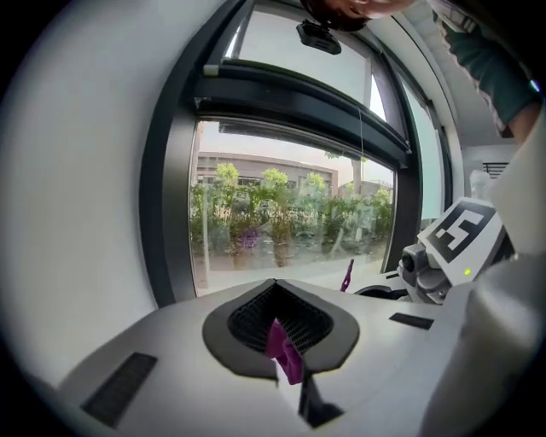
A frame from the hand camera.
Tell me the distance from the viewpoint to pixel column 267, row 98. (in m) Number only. 0.30
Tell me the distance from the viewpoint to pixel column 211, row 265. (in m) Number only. 0.33
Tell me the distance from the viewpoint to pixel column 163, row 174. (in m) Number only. 0.22
